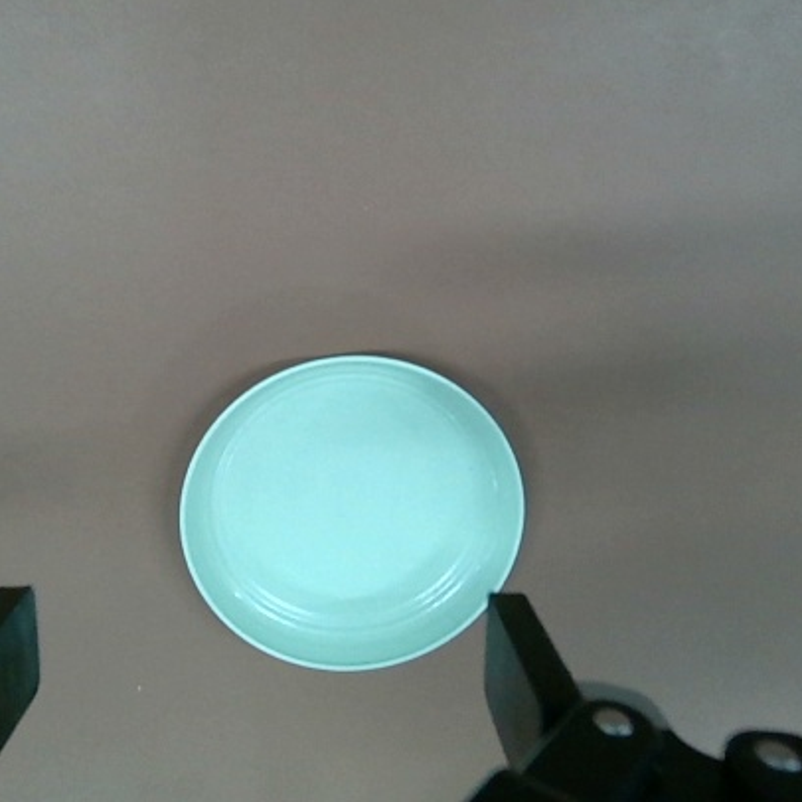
(1) How far to the side of the end effector does the blue plate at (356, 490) lie?
Solution: 3.6 centimeters right
(2) How far ahead of the fingertips, along the gripper's axis, is the blue plate?
Solution: ~28.6 centimeters
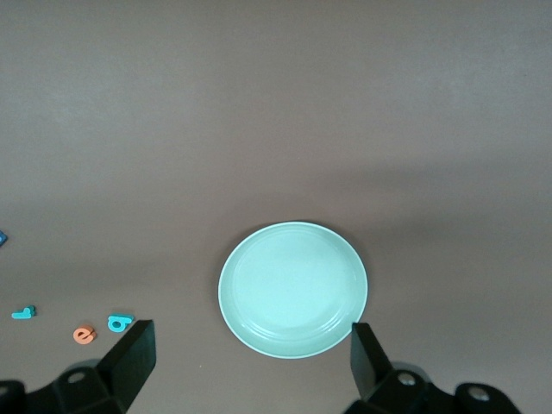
(3) How far to the side of the end effector does the blue plate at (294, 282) lie?
Solution: 3.6 centimeters right
(4) How far ahead of the fingertips, along the gripper's axis, is the blue plate?
Solution: ~28.9 centimeters
